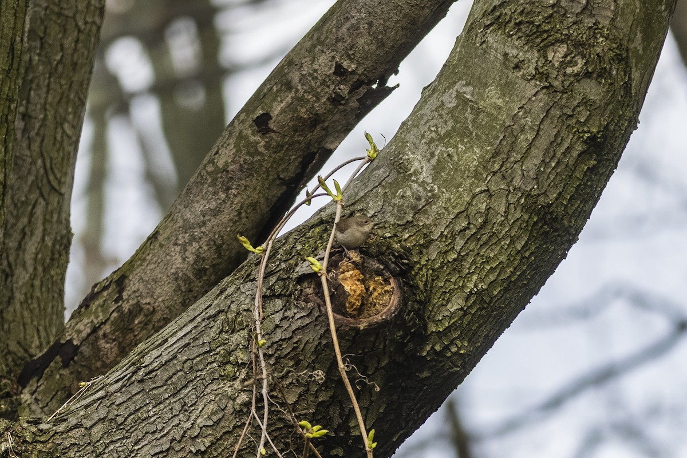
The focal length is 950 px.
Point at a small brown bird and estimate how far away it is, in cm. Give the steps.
Position in the image: (353, 231)
Endpoints: (338, 241), (371, 220)
Size in pixels = √((371 − 338)² + (241 − 220)²) = 39 px
Physical size ≈ 8.1 cm
Depth = focal length × physical size / size in pixels = 950 × 8.1 / 39 = 197.3 cm
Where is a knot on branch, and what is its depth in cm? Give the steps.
Position in the image: (362, 291)
Endpoints: (335, 255), (385, 320)
Size in pixels = √((385 − 335)² + (320 − 255)²) = 82 px
Physical size ≈ 16.5 cm
Depth = focal length × physical size / size in pixels = 950 × 16.5 / 82 = 191.2 cm
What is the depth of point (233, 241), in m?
2.485
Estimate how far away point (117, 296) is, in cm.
249.7
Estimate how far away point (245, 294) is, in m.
1.991
